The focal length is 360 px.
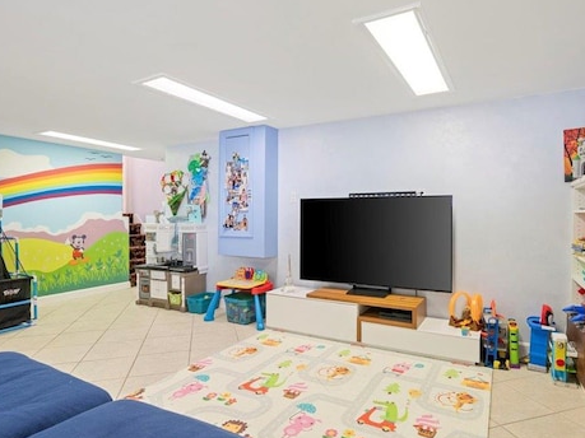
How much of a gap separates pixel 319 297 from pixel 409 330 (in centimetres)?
101

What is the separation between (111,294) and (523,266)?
6.09 m

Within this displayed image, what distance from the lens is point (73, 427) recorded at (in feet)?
4.16

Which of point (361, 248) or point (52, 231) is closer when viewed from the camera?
point (361, 248)

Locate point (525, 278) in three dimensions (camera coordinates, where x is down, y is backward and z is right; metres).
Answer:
(0.55, -3.24, 2.19)

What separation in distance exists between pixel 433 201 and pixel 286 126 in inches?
82.4

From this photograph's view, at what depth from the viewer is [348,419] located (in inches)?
92.1

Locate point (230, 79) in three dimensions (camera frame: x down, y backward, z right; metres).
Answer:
(-1.13, -2.92, -0.50)

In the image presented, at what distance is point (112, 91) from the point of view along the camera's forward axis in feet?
10.6

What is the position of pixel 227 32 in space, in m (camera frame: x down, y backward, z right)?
(-1.12, -2.15, -0.39)

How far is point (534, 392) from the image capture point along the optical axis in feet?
8.61

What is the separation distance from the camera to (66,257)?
5.94 meters

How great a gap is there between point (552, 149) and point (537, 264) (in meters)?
1.05

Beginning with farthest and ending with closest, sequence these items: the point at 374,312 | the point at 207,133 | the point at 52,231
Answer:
1. the point at 52,231
2. the point at 207,133
3. the point at 374,312

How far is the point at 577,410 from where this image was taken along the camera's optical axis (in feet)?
7.73

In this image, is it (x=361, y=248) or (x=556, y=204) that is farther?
(x=361, y=248)

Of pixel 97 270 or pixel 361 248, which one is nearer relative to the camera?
pixel 361 248

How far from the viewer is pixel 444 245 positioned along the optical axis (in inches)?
134

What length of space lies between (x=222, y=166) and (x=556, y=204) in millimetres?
3802

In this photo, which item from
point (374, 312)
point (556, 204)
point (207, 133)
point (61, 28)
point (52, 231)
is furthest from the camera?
point (52, 231)

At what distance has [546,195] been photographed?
315 cm

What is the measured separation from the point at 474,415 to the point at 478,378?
24.0 inches

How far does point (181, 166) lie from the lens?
5.69m
